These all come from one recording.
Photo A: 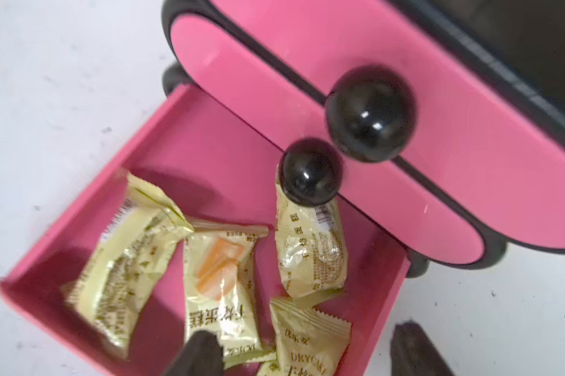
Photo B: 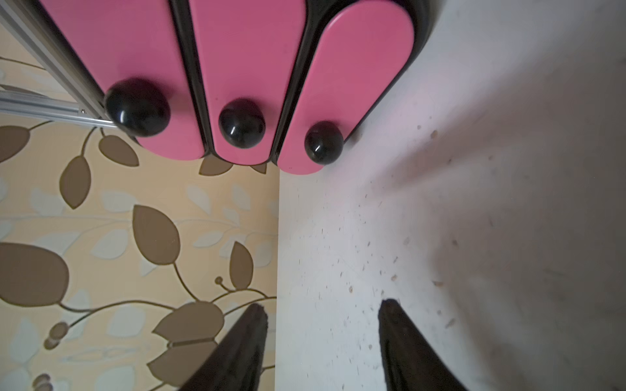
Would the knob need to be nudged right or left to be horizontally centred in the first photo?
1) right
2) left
2
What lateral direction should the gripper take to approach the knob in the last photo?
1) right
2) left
2
